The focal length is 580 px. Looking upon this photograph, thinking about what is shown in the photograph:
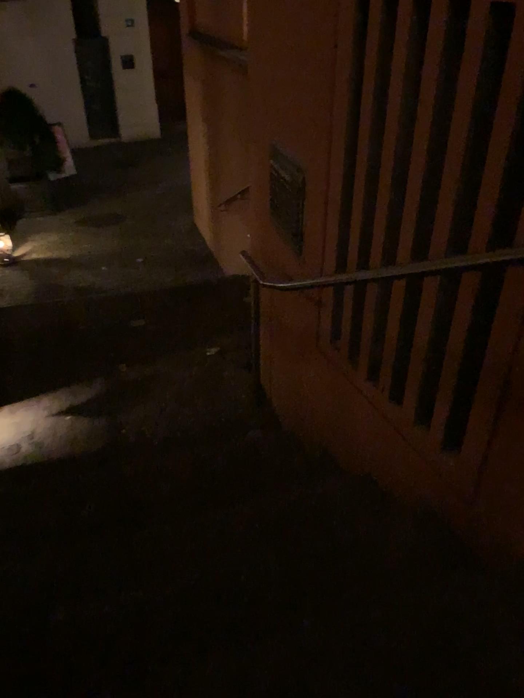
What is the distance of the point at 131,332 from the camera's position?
13.4 ft

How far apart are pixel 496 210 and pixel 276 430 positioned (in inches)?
74.0

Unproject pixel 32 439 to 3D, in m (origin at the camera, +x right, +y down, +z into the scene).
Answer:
(-1.22, 0.52, 3.09)

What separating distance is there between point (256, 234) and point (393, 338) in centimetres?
119

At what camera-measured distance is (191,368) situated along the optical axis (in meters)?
3.67

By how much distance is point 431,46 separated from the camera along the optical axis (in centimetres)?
142

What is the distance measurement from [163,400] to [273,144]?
1610 millimetres

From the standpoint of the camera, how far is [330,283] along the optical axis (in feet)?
6.75

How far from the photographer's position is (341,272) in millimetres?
1971

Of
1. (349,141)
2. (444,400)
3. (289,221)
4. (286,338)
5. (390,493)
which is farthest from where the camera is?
(286,338)

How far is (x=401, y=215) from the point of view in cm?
165

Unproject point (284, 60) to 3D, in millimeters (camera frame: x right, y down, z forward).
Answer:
(89, -1086, 2223)

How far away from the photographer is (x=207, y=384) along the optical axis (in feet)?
11.6

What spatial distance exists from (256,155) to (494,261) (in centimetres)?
160

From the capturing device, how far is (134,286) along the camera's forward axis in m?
4.75

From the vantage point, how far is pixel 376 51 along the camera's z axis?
64.1 inches

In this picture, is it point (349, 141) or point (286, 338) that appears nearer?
point (349, 141)

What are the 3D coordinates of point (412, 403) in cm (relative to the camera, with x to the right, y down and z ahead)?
(47, 19, 179)

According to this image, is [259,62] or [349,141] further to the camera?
[259,62]

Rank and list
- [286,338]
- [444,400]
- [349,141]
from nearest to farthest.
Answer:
[444,400] < [349,141] < [286,338]

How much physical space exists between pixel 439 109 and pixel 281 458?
1.57 metres

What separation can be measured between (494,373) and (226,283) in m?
3.64
